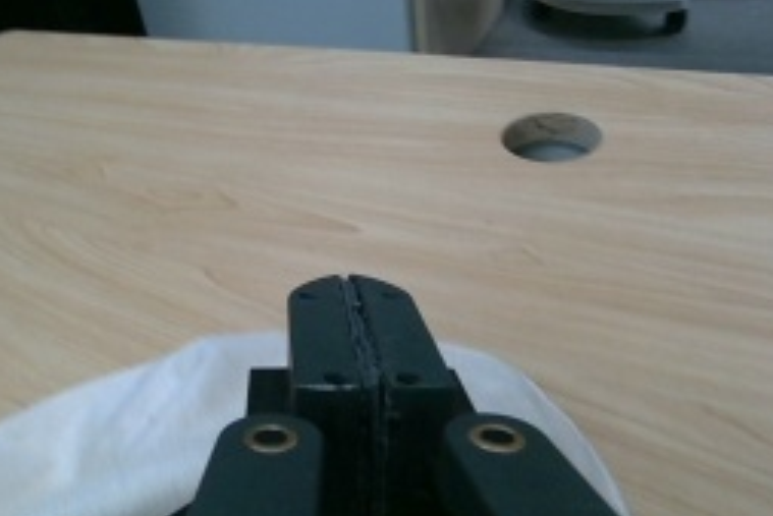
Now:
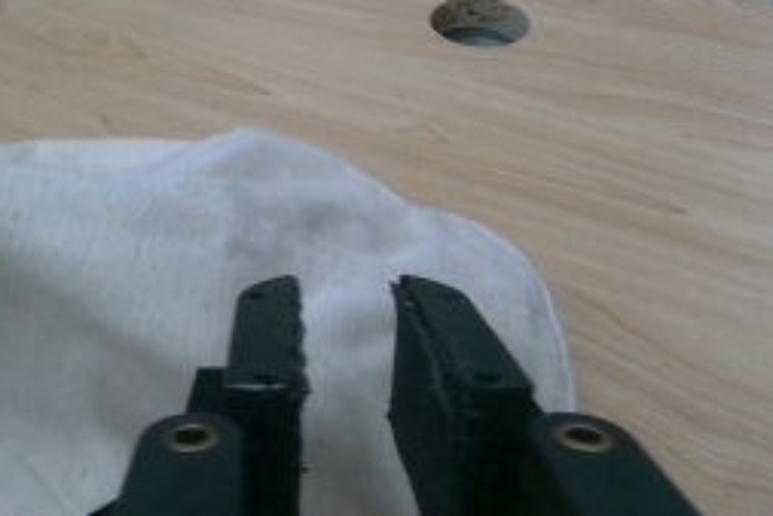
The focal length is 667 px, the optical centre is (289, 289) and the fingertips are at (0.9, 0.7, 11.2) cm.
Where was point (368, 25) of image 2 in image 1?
[442, 153]
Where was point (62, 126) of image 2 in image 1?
[170, 282]
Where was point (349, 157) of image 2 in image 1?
[446, 287]
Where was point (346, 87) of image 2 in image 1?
[432, 216]
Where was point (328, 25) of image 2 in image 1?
[404, 157]
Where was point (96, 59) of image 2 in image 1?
[193, 214]
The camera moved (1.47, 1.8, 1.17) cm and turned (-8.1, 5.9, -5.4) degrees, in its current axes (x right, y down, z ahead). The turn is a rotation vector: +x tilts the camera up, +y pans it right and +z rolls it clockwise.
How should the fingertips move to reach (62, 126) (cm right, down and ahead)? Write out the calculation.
Same point in image 1: (170, 282)
Lens distortion: small
Without the rotation = (170, 282) rotated by (8.1, -5.9, 5.4) degrees = (101, 171)
Parallax in y = 171 - 126 = 45 px
Pixels from centre = 171 - 289 = -118 px
Depth = (focal length · move down - pixels from centre · move ahead) / parallax = (667 · 1.8 - (-118) · 1.17) / 45 = (1200.6 - (-138.06)) / 45 = 1338.66 / 45 = 29.7 cm
Right of the camera = (x - centre x) · depth / focal length = (62 - 289) · 29.7 / 667 = -10.1 cm
Down from the camera = (y - centre y) · depth / focal length = (126 - 289) · 29.7 / 667 = -7.3 cm
Offset = (right, down, depth) - fingertips = (-10.1, -7.3, 29.7) - (0.9, 0.7, 11.2) = (-11.0, -8.0, 18.5) cm
Between the fingers? no
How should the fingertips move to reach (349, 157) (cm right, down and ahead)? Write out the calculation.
Same point in image 1: (446, 287)
Lens distortion: small
Without the rotation = (446, 287) rotated by (8.1, -5.9, 5.4) degrees = (380, 205)
Parallax in y = 205 - 157 = 48 px
Pixels from centre = 205 - 289 = -84 px
Depth = (focal length · move down - pixels from centre · move ahead) / parallax = (667 · 1.8 - (-84) · 1.17) / 48 = (1200.6 - (-98.28)) / 48 = 1298.88 / 48 = 27.1 cm
Right of the camera = (x - centre x) · depth / focal length = (349 - 289) · 27.1 / 667 = 2.4 cm
Down from the camera = (y - centre y) · depth / focal length = (157 - 289) · 27.1 / 667 = -5.4 cm
Offset = (right, down, depth) - fingertips = (2.4, -5.4, 27.1) - (0.9, 0.7, 11.2) = (1.5, -6.1, 15.9) cm
Between the fingers? no
